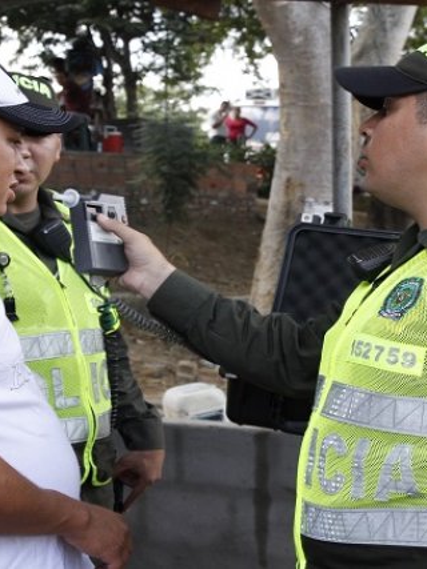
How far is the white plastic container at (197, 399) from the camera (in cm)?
559.4
